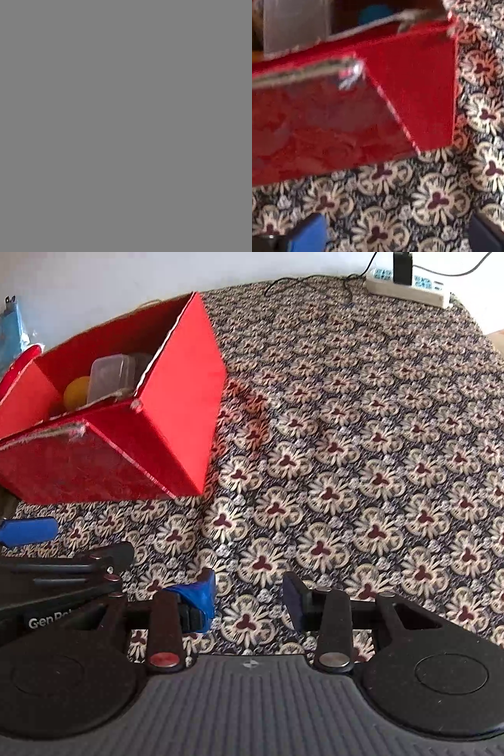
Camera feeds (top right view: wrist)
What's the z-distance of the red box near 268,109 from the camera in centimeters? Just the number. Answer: 18.3
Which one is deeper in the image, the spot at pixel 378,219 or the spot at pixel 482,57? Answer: spot at pixel 482,57
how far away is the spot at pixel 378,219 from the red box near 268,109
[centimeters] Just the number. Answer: 11.9
